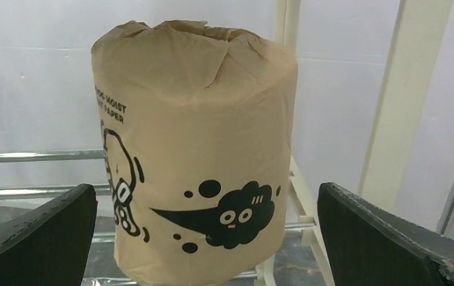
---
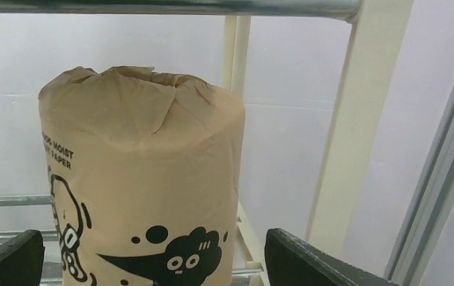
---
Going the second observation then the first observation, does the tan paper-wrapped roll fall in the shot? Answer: no
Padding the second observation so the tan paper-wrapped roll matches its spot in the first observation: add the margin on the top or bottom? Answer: bottom
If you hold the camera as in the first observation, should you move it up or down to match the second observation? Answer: up
